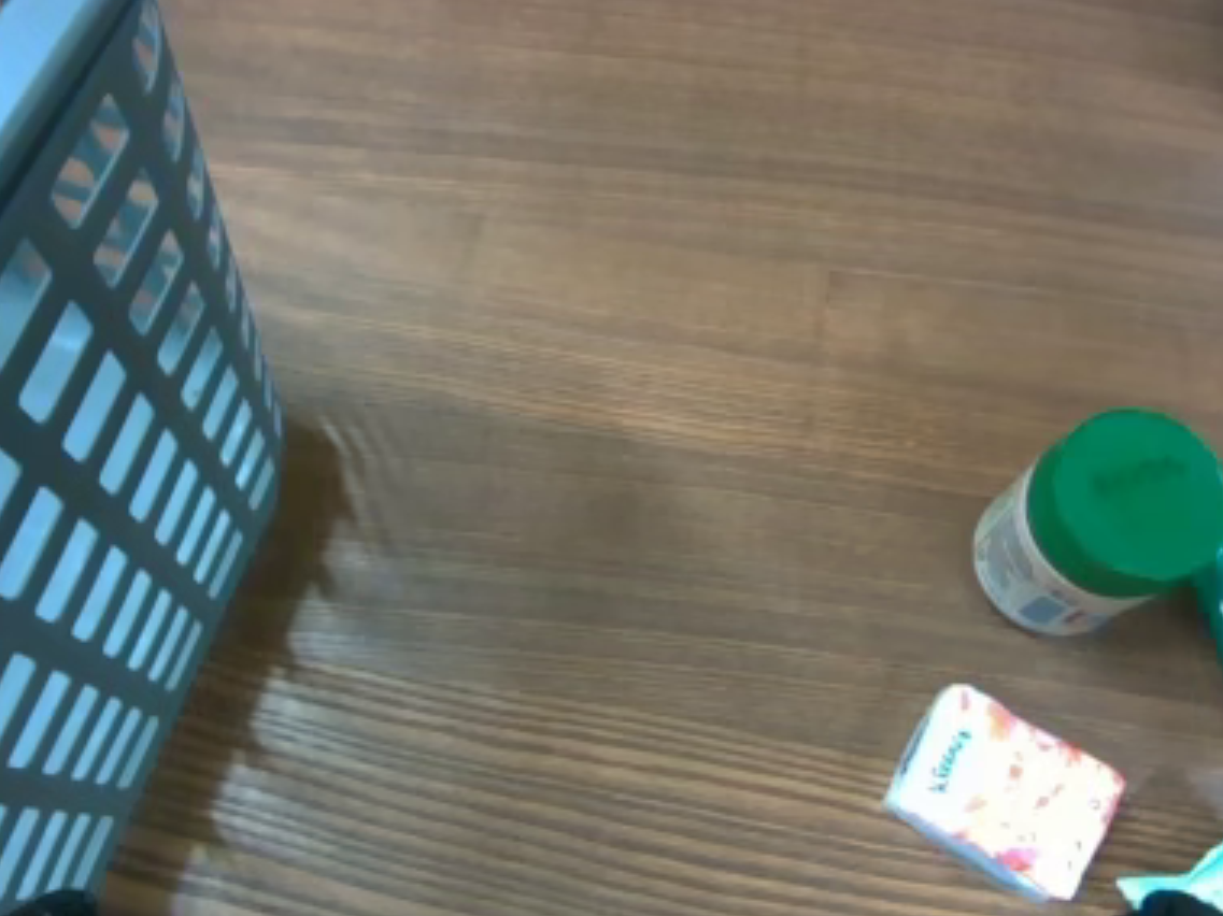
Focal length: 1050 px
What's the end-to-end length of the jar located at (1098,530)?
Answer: 9.9 centimeters
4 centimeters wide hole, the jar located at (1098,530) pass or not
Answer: no
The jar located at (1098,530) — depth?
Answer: 36.9 centimeters
